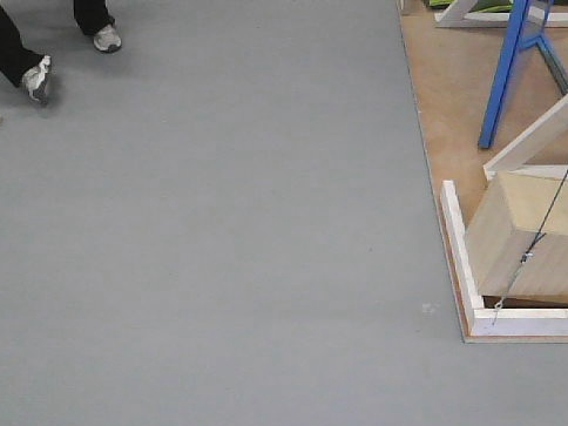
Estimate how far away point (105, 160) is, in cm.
206.4
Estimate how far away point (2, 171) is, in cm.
199.6
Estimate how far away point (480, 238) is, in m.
1.53
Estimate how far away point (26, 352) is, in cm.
155.4
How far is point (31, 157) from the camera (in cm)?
205.5
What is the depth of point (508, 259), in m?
1.43
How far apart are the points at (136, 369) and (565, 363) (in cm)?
111.1
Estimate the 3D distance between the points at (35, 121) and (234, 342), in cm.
135.3
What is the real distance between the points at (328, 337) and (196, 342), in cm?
35.3
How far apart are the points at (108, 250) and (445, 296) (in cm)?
103.9
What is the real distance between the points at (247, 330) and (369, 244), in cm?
48.2
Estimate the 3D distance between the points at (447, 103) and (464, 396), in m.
1.26
